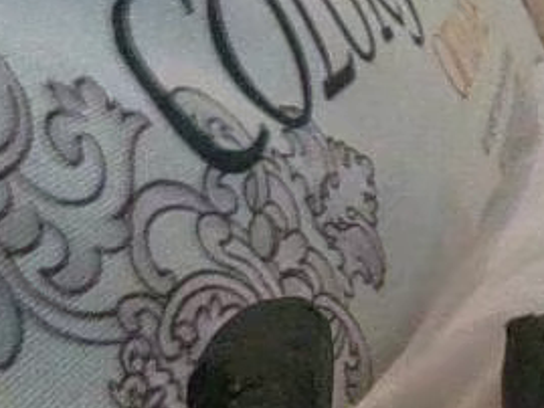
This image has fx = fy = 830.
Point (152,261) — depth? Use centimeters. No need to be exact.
18 centimeters
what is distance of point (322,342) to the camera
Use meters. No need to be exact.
0.09 meters
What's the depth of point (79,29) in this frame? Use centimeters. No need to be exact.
20 centimeters
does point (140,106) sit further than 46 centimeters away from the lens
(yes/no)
no
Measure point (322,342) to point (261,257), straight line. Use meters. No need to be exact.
0.13 meters
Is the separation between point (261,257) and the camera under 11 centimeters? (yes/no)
no
